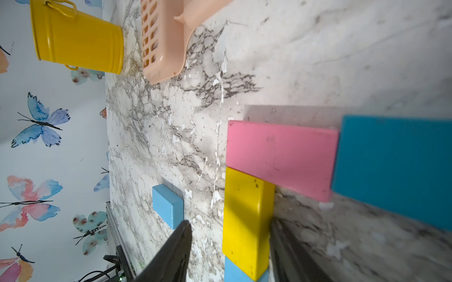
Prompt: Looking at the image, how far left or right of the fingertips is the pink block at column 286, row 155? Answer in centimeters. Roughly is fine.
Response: 3 to the right

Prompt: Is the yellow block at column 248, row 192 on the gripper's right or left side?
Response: right

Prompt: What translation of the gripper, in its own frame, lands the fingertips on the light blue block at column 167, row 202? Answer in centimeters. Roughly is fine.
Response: 7 to the left / 5 down / 7 forward

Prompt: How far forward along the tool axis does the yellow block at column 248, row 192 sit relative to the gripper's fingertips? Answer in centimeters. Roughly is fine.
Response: 1

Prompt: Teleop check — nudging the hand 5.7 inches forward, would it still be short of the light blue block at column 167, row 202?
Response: No

